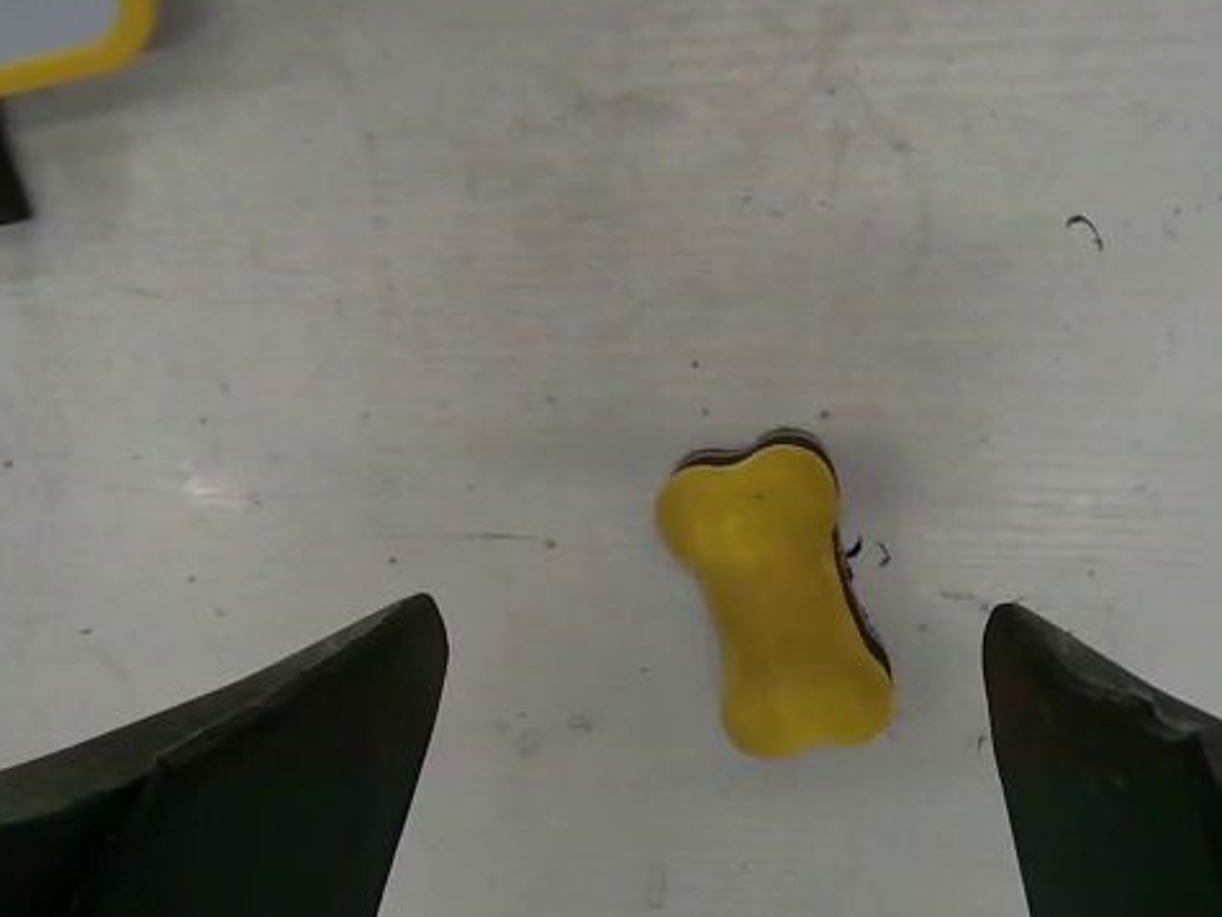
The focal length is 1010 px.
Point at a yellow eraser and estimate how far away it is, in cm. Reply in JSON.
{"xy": [748, 515], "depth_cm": 21.9}
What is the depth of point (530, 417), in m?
0.236
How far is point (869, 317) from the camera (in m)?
0.224
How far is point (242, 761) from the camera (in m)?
0.092
